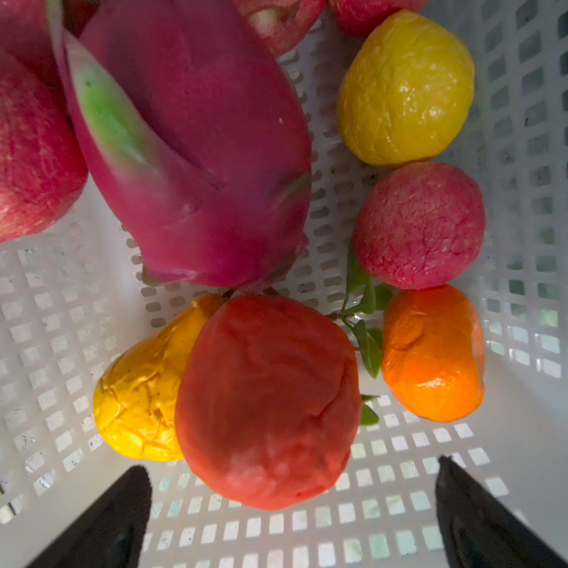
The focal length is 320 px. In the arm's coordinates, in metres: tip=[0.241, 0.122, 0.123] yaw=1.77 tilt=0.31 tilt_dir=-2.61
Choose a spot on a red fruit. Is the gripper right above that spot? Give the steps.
Red fruit: at (269, 403)
Spot straight below the gripper: (284, 475)
Offset right in the picture ~ -0.004 m
Offset up in the picture ~ 0.019 m
Picture right, in the arm's axes = (cos(yaw), sin(yaw)) = (cos(1.77), sin(1.77)) = (-0.198, 0.980)
Picture up, in the arm's axes = (-sin(yaw), cos(yaw)) = (-0.980, -0.198)
Move = offset right * picture right + offset up * picture up = -0.004 * (-0.198, 0.980) + 0.019 * (-0.980, -0.198) = (-0.018, -0.008) m
New position = tip + move = (0.241, 0.122) + (-0.018, -0.008) = (0.223, 0.114) m
Distance to move = sqrt((-0.018)**2 + (-0.008)**2) = 0.01970 m
Lined up (within 0.02 m)? 0.01970 < 0.02, so yes
